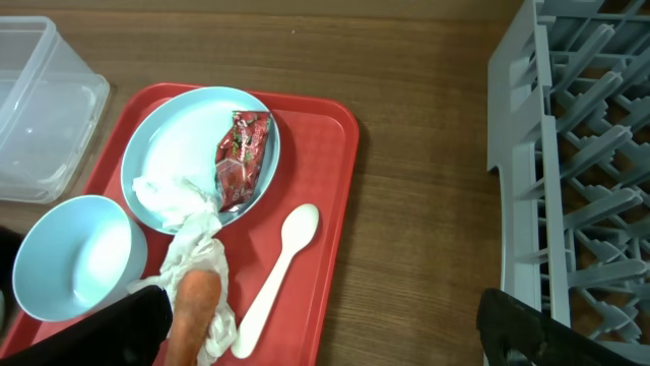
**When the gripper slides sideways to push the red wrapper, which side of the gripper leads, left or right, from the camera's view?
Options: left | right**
left

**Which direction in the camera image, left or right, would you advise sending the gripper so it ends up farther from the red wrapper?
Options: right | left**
right

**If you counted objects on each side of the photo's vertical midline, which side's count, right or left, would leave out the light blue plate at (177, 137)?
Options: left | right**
right

